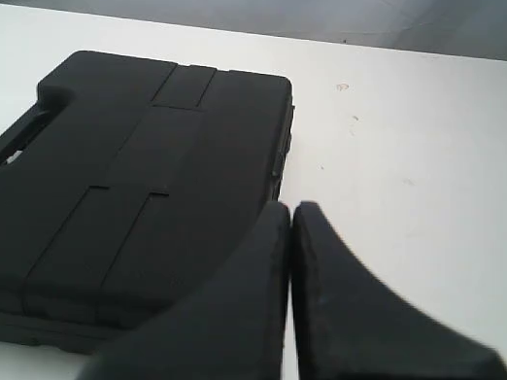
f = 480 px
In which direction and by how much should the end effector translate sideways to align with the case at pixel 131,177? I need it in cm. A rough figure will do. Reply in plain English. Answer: Around 10 centimetres to the left.
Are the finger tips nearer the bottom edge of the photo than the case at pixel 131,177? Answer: Yes.
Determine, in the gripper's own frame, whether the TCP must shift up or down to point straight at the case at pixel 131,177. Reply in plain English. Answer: Move down.
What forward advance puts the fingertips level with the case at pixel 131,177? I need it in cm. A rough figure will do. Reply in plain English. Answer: 18 centimetres from the fingertips.
